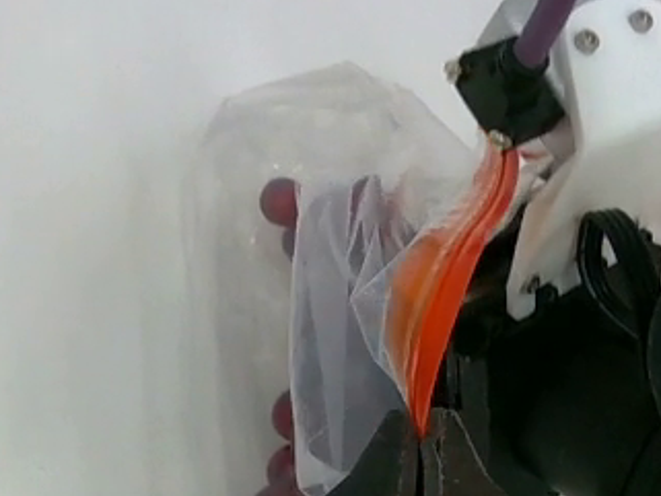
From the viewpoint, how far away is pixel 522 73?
173mm

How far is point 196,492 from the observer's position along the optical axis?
12.20 inches

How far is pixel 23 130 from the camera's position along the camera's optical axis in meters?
0.346

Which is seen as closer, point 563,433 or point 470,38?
point 563,433

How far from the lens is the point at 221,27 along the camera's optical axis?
38.9cm

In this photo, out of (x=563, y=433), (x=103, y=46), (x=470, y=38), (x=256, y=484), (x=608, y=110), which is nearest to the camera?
(x=608, y=110)

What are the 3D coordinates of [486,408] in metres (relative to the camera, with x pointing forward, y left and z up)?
(0.206, -0.041, -0.042)

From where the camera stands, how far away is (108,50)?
36.9 cm

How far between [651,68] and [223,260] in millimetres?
209

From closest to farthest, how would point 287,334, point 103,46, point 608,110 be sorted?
1. point 608,110
2. point 287,334
3. point 103,46

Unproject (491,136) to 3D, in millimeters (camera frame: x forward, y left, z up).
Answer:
(183, -37, 25)

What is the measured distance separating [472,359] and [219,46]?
0.773 ft

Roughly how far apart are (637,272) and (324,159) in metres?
0.201

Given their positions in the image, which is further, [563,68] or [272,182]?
[272,182]

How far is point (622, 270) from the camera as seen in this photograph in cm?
20.0

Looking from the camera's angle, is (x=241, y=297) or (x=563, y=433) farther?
(x=241, y=297)

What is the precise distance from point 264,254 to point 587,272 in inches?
6.95

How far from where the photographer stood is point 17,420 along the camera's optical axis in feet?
0.997

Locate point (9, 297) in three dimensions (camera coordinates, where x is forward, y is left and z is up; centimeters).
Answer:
(32.0, 12.2, -2.0)

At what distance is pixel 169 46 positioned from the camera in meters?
0.378

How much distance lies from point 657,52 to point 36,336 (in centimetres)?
24.3

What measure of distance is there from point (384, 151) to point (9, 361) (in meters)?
0.183

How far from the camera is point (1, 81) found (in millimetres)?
352
